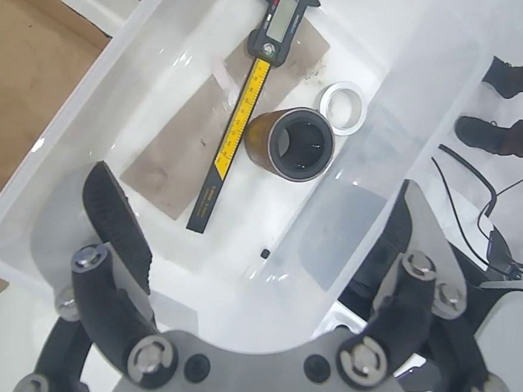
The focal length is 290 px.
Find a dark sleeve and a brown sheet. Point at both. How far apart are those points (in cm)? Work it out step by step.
Dark sleeve: pixel (297, 143), depth ≈ 24.6 cm
Brown sheet: pixel (165, 173), depth ≈ 24.6 cm
Difference in the image plane ≈ 11.6 cm
Depth difference = 24.6 − 24.6 = 0.0 cm
Straight-line distance = √(difference in the image plane² + depth difference²) = √(11.6² + 0.0²) = 11.6 cm
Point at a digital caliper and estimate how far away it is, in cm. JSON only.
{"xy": [262, 77], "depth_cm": 24.7}
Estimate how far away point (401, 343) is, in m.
0.07
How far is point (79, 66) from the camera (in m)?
0.22
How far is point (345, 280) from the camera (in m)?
0.19
